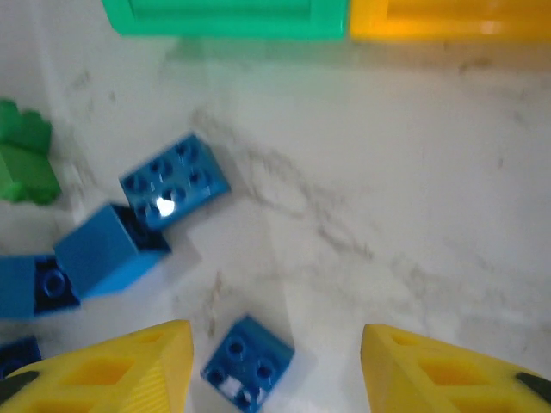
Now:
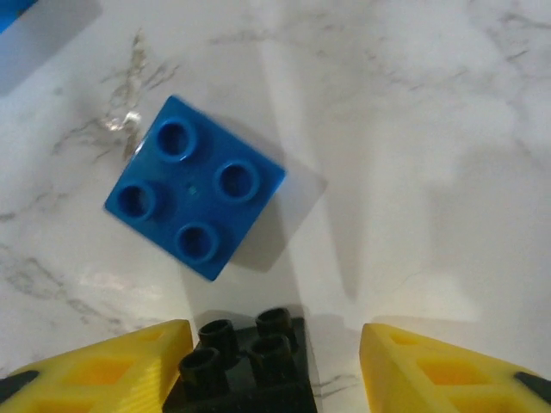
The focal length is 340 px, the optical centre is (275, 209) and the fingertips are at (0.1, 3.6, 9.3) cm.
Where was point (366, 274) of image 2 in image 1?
out of view
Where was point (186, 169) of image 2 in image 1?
[241, 363]
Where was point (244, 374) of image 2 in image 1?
out of view
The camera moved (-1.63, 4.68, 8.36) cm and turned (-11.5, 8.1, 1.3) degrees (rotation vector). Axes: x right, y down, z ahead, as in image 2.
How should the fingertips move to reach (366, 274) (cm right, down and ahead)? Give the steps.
Same point in image 1: out of view, so can't triangulate
Depth by eye ≈ 9.5 cm
Right of the camera = (x - centre x) * depth / focal length = (366 - 275) * 9.5 / 340 = 2.5 cm
Down from the camera = (y - centre y) * depth / focal length = (274 - 209) * 9.5 / 340 = 1.8 cm
From the fingertips = (right, down, depth) - fingertips = (2.5, 1.8, 9.5) - (0.1, 3.6, 9.3) = (2.4, -1.8, 0.2) cm
Would closing now pinch that exact spot? maybe
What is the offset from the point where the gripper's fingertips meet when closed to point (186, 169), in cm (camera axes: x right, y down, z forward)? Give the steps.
Same point in image 1: (241, 363)
Lens distortion: small
With the camera's turn undone = (241, 363) rotated by (11.5, -8.1, -1.3) degrees = (198, 290)
Shift in y = 290 - 169 = 121 px
Pixels from centre = 290 - 209 = 81 px
Depth = (focal length * move down - pixels from centre * move ahead) / shift = (340 * 4.68 - 81 * 8.36) / 121 = (1591.2 - 677.16) / 121 = 914.04 / 121 = 7.6 cm
Right of the camera = (x - centre x) * depth / focal length = (186 - 275) * 7.6 / 340 = -2.0 cm
Down from the camera = (y - centre y) * depth / focal length = (169 - 209) * 7.6 / 340 = -0.9 cm
From the fingertips = (right, down, depth) - fingertips = (-2.0, -0.9, 7.6) - (0.1, 3.6, 9.3) = (-2.1, -4.5, -1.7) cm
Would closing now pinch that exact spot? no
